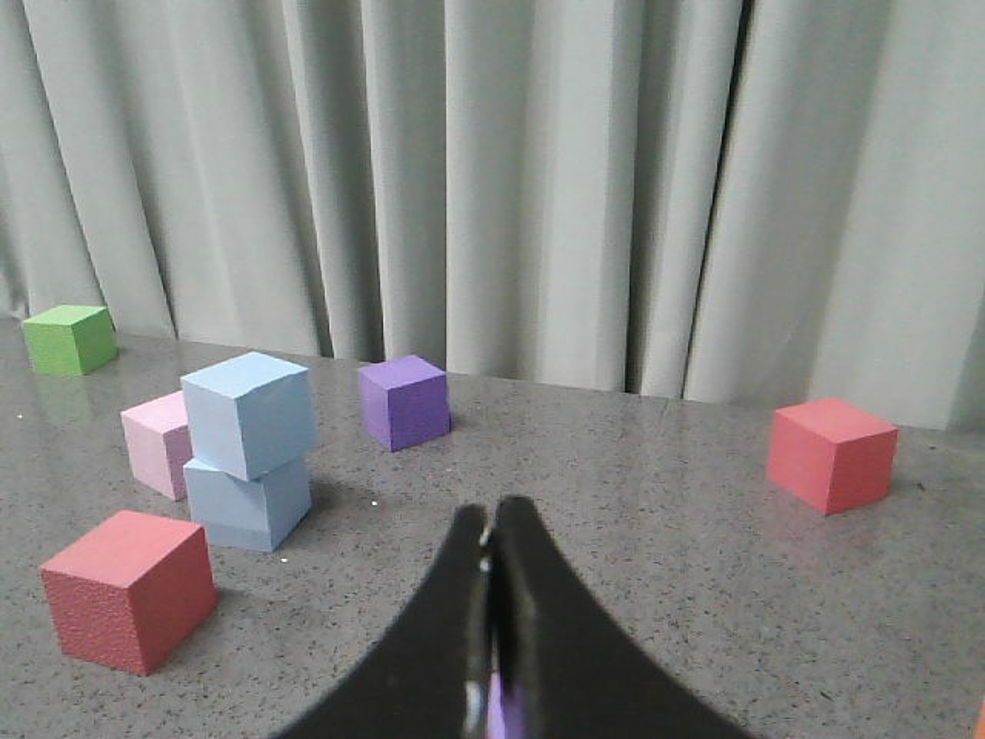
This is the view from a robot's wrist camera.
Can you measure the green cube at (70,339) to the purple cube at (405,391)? Close to 16.3 in.
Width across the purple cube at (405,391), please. About 3.1 in, judging by the image.
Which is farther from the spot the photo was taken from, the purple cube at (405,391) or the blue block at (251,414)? The purple cube is deeper.
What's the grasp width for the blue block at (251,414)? Roughly 3.1 in.
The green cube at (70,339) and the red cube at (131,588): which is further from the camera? It's the green cube.
